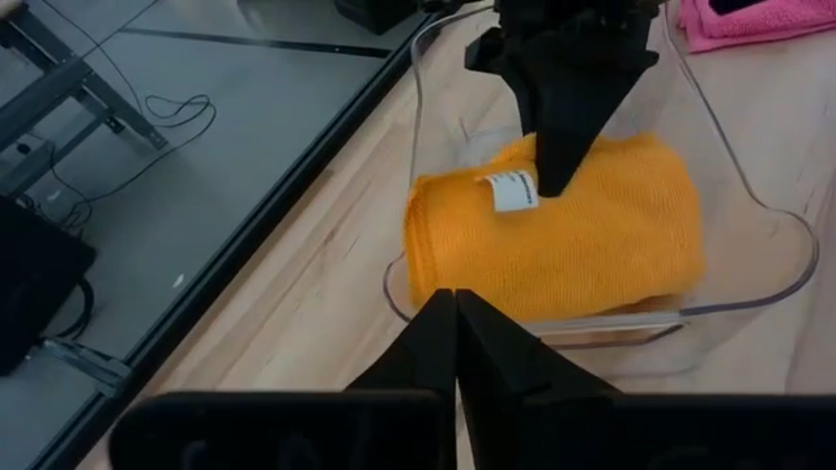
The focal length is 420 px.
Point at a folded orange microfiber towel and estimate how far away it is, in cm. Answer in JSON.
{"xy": [575, 242], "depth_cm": 21.8}
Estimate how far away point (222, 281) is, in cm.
37.5
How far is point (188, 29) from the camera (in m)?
3.26
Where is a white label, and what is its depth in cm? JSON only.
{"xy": [512, 191], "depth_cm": 20.9}
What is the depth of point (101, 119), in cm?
239.4
